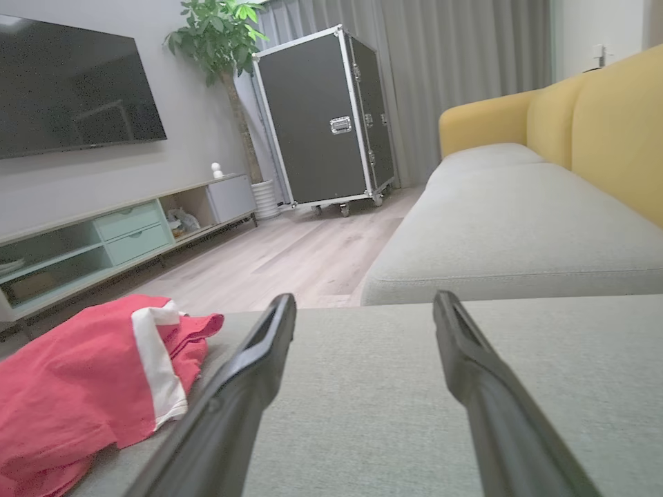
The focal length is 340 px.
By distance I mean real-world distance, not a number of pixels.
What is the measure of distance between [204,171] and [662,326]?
10.830ft

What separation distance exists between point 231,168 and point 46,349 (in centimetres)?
331.6

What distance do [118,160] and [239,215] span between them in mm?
904

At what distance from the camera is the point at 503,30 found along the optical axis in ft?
9.522

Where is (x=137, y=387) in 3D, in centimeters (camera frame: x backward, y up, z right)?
(-31.3, -12.7, -17.7)

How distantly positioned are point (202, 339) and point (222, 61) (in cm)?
339.4

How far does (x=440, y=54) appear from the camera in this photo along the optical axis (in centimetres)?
313.9

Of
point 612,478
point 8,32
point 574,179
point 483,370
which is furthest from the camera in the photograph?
point 8,32

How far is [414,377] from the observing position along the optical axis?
11.08 inches

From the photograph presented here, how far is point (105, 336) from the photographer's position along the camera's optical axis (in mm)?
328

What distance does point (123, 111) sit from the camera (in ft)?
8.028

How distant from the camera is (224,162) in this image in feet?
11.140

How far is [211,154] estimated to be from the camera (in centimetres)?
326.1

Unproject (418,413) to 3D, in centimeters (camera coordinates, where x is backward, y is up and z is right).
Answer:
(-24.4, -12.5, 6.6)

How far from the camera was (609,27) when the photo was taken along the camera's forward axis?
61.84 inches

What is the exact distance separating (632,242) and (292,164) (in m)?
2.505

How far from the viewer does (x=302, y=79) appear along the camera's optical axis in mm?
2555

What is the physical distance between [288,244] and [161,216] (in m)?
0.831

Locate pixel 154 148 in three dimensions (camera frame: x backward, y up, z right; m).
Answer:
(-2.740, 0.754, -1.333)

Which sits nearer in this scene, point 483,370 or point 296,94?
point 483,370

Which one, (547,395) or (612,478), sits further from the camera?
(547,395)

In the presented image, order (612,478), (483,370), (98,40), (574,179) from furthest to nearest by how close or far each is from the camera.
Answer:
(98,40) > (574,179) > (612,478) > (483,370)

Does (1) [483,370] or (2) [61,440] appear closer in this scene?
(1) [483,370]
